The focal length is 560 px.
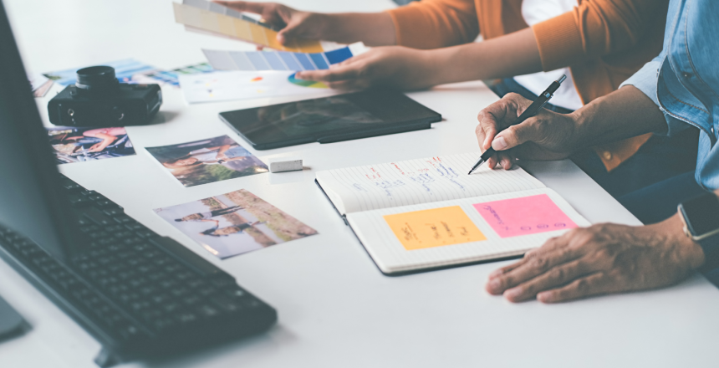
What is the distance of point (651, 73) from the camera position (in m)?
0.98

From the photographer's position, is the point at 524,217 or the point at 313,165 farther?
the point at 313,165

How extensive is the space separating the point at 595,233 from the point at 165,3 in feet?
6.42

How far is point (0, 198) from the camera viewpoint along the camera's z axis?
52 cm

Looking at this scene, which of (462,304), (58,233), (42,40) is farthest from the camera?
(42,40)

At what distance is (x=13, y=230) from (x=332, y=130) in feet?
1.78

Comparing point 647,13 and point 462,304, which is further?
point 647,13

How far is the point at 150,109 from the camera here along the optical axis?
3.51 feet

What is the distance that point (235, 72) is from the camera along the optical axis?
4.50 ft

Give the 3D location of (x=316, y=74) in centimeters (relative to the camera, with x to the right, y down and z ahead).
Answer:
(-9, -24, 123)

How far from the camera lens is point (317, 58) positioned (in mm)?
1310

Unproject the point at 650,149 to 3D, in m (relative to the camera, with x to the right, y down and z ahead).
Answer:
(0.59, -0.07, 1.15)

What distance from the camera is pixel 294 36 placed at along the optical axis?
4.62 feet

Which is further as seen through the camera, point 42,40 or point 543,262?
point 42,40

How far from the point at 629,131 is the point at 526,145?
229 mm

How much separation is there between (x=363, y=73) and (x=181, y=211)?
0.60 m

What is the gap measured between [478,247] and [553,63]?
0.71 meters

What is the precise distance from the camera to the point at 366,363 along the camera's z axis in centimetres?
49

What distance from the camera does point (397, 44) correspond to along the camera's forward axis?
58.1 inches

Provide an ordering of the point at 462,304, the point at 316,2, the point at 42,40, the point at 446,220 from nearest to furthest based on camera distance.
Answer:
the point at 462,304 → the point at 446,220 → the point at 42,40 → the point at 316,2

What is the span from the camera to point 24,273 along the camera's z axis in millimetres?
578

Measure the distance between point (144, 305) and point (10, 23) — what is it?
0.25 meters

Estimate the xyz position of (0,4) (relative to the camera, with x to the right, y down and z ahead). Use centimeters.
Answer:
(-24, -12, 37)
